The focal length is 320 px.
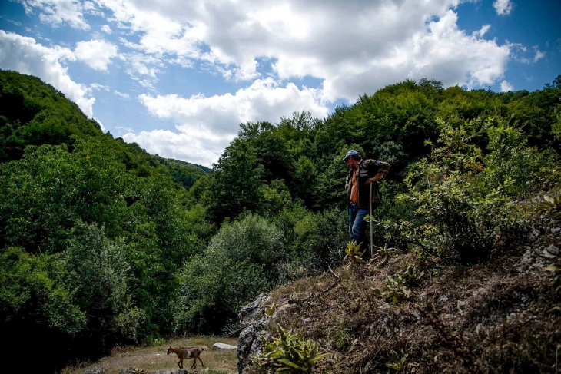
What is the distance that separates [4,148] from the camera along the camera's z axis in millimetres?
31125

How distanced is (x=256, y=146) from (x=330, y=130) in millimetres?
8797

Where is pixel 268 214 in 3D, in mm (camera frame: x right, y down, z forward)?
(-1051, 2442, 28203)

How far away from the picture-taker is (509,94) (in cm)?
4166

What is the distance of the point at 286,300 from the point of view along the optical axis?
5.44 metres

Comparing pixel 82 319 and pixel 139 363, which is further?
pixel 82 319

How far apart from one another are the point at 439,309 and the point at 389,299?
2.34 ft

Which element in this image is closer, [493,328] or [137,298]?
[493,328]

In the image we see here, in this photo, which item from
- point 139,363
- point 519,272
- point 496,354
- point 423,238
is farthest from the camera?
point 139,363

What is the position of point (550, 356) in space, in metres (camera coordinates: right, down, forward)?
(1.90, 1.20, 2.25)

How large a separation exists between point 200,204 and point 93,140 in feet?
49.8

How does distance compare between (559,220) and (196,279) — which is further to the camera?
(196,279)

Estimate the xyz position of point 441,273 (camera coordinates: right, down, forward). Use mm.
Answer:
(1960, 1057, 3891)

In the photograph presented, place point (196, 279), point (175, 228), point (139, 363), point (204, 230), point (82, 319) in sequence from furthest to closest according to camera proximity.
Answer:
point (204, 230) → point (175, 228) → point (196, 279) → point (82, 319) → point (139, 363)

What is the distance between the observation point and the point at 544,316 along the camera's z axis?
2529 mm

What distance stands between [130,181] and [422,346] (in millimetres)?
30205

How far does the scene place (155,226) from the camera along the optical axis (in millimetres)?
21438

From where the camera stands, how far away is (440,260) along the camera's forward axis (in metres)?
4.19

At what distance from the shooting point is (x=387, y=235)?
4.38m

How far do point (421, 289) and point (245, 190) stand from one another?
26.4 m

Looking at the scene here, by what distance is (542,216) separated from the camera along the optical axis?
3.52 metres

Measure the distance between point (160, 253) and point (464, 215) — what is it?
20.6 m

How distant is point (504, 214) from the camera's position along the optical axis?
141 inches
